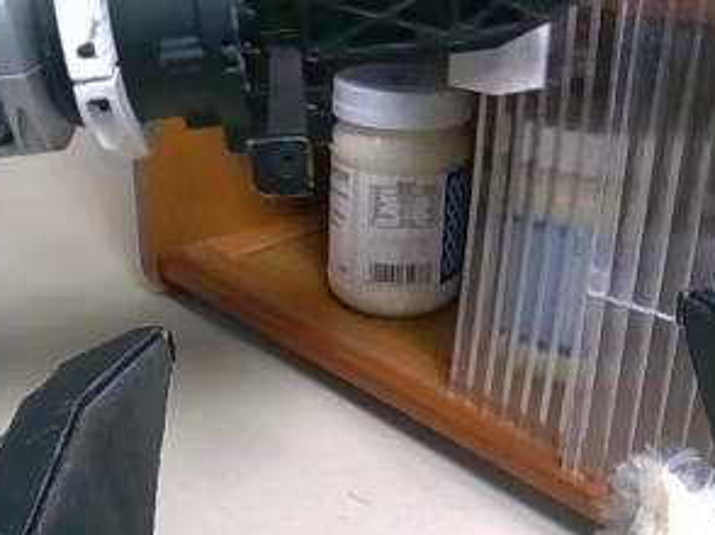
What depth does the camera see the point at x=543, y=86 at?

roughly 27.1 cm

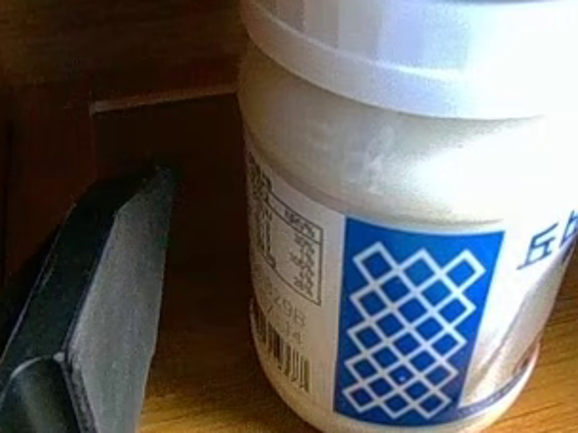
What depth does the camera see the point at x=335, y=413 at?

roughly 12.5 cm

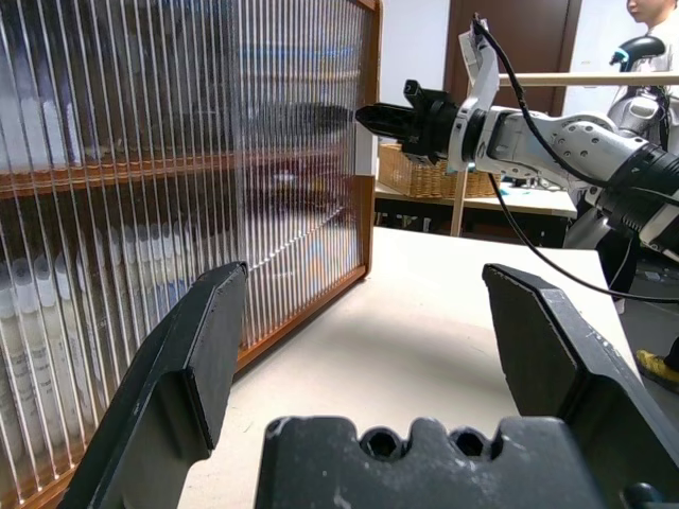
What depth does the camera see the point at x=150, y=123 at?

roughly 23.1 cm

